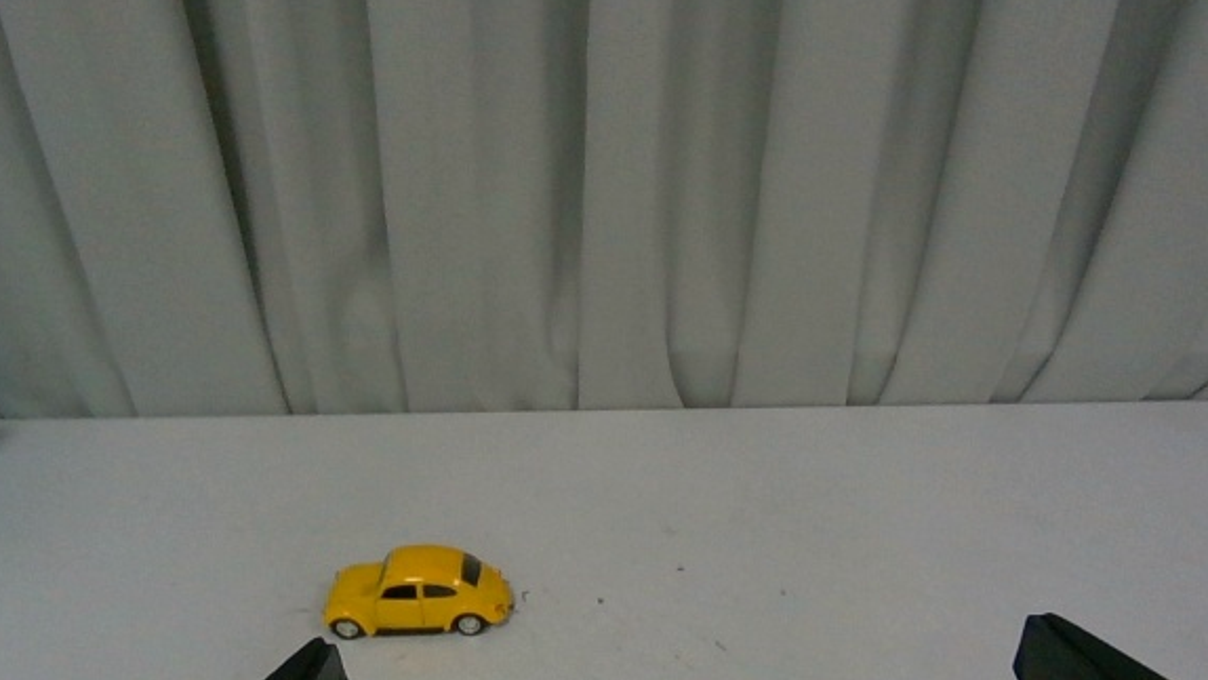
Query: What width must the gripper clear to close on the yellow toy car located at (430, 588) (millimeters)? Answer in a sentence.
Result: From the image, the width of the yellow toy car located at (430, 588) is estimated at 47 mm.
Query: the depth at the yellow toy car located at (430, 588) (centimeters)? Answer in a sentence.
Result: From the lens, the yellow toy car located at (430, 588) is about 43.9 cm away.
